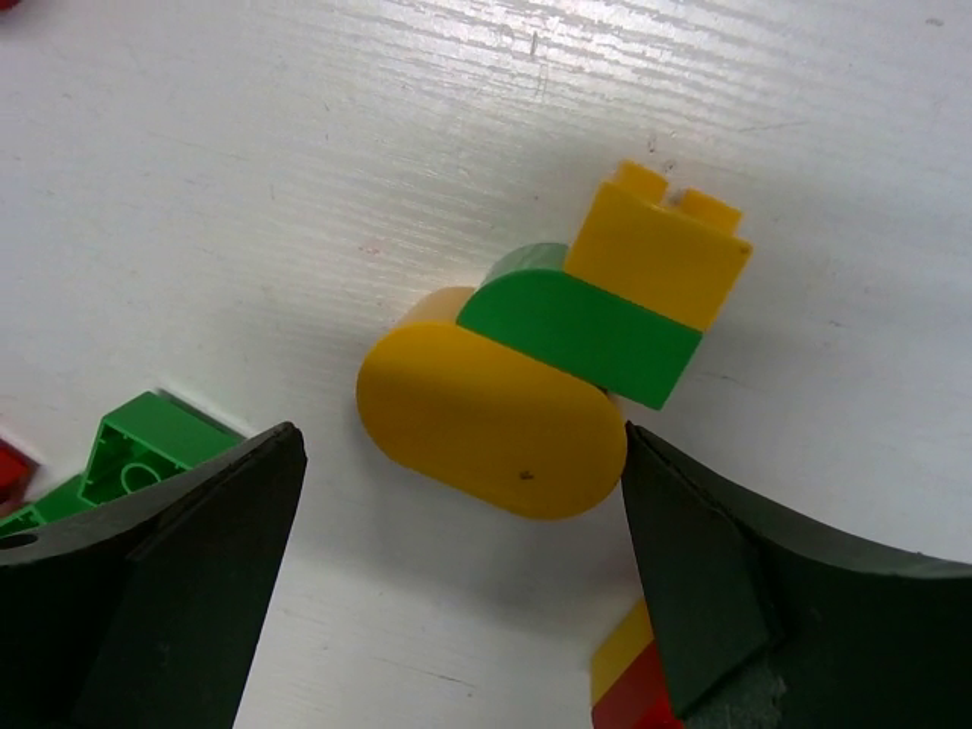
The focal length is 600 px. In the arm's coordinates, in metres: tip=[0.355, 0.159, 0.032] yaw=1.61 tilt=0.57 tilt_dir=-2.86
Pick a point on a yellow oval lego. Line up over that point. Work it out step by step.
Yellow oval lego: pixel (471, 413)
Where the gripper would land: (461, 439)
Error right in the picture ≈ 0.006 m
Error up in the picture ≈ 0.014 m
Picture right, in the arm's axes = (cos(yaw), sin(yaw)) = (cos(1.61), sin(1.61)) = (-0.039, 0.999)
Picture up, in the arm's axes = (-sin(yaw), cos(yaw)) = (-0.999, -0.039)
Move = error right × picture right + error up × picture up = 0.006 × (-0.039, 0.999) + 0.014 × (-0.999, -0.039) = (-0.014, 0.005) m
Goal = tip + move = (0.355, 0.159) + (-0.014, 0.005) = (0.341, 0.164) m
Length of the move = √((-0.014)² + 0.005²) = 0.015 m
Lined up before the move (within 0.02 m)? 0.015 < 0.02, so yes
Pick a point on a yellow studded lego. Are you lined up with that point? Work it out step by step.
Yellow studded lego: pixel (670, 258)
Where the gripper would land: (461, 439)
Error right in the picture ≈ 0.044 m
Error up in the picture ≈ 0.049 m
Picture right, in the arm's axes = (cos(yaw), sin(yaw)) = (cos(1.61), sin(1.61)) = (-0.039, 0.999)
Picture up, in the arm's axes = (-sin(yaw), cos(yaw)) = (-0.999, -0.039)
Move = error right × picture right + error up × picture up = 0.044 × (-0.039, 0.999) + 0.049 × (-0.999, -0.039) = (-0.051, 0.042) m
Goal = tip + move = (0.355, 0.159) + (-0.051, 0.042) = (0.304, 0.201) m
Length of the move = √((-0.051)² + 0.042²) = 0.066 m
Lined up (within 0.02 m)? 0.066 ≥ 0.02, so no
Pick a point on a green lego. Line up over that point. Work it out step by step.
Green lego: pixel (565, 322)
Where the gripper would land: (461, 439)
Error right in the picture ≈ 0.025 m
Error up in the picture ≈ 0.035 m
Picture right, in the arm's axes = (cos(yaw), sin(yaw)) = (cos(1.61), sin(1.61)) = (-0.039, 0.999)
Picture up, in the arm's axes = (-sin(yaw), cos(yaw)) = (-0.999, -0.039)
Move = error right × picture right + error up × picture up = 0.025 × (-0.039, 0.999) + 0.035 × (-0.999, -0.039) = (-0.036, 0.024) m
Goal = tip + move = (0.355, 0.159) + (-0.036, 0.024) = (0.319, 0.183) m
Length of the move = √((-0.036)² + 0.024²) = 0.043 m
Lined up before the move (within 0.02 m)? 0.043 ≥ 0.02, so no
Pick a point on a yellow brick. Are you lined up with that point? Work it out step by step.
Yellow brick: pixel (632, 637)
Where the gripper would land: (461, 439)
Error right in the picture ≈ 0.049 m
Error up in the picture ≈ -0.068 m
Picture right, in the arm's axes = (cos(yaw), sin(yaw)) = (cos(1.61), sin(1.61)) = (-0.039, 0.999)
Picture up, in the arm's axes = (-sin(yaw), cos(yaw)) = (-0.999, -0.039)
Move = error right × picture right + error up × picture up = 0.049 × (-0.039, 0.999) + (-0.068) × (-0.999, -0.039) = (0.066, 0.052) m
Goal = tip + move = (0.355, 0.159) + (0.066, 0.052) = (0.421, 0.211) m
Length of the move = √(0.066² + 0.052²) = 0.084 m
Lined up (within 0.02 m)? 0.084 ≥ 0.02, so no
